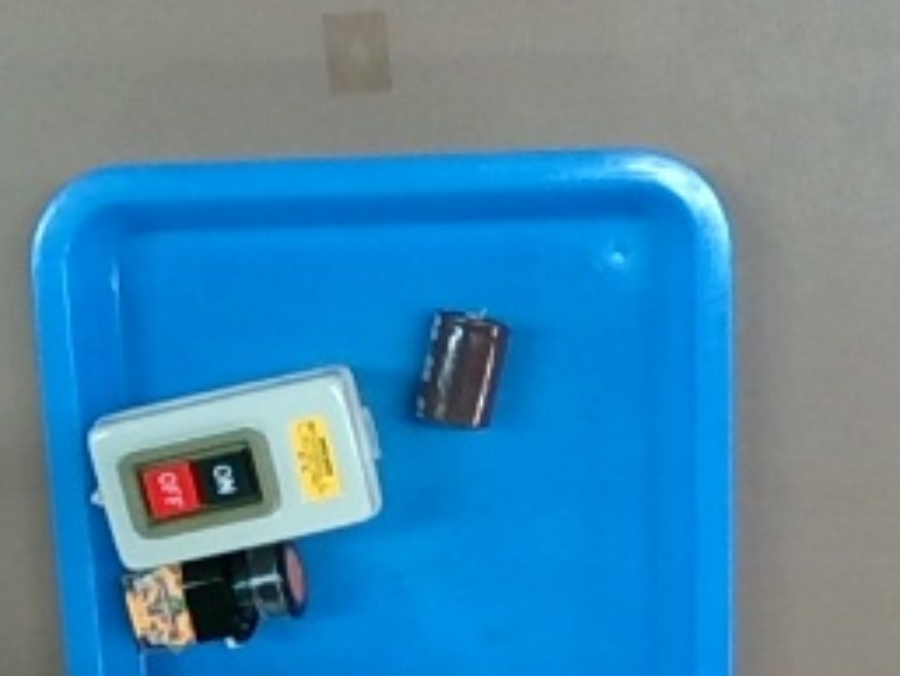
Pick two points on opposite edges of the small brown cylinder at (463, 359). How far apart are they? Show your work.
Actual span ≈ 4.4 cm
Edges: (449, 426), (474, 313)
Apparent span = √((474 - 449)² + (426 - 313)²) = 116 px
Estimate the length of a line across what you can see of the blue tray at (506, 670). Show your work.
Actual span ≈ 26.1 cm
Edges: (60, 579), (728, 556)
Apparent span = √((728 - 60)² + (579 - 556)²) = 668 px
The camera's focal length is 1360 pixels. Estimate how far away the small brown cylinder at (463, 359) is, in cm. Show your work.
Depth = focal length × actual span / apparent span = 1360 × 4.4 / 116 = 51.6 cm
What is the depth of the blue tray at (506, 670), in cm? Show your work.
Depth = focal length × actual span / apparent span = 1360 × 26.1 / 668 = 53.1 cm
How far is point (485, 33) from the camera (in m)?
0.523
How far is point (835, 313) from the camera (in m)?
0.545
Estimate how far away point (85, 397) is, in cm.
51.8
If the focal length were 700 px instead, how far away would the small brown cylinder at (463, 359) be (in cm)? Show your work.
Depth = focal length × actual span / apparent span = 700 × 4.4 / 116 = 26.6 cm
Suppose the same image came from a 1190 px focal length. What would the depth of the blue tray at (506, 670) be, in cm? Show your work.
Depth = focal length × actual span / apparent span = 1190 × 26.1 / 668 = 46.5 cm
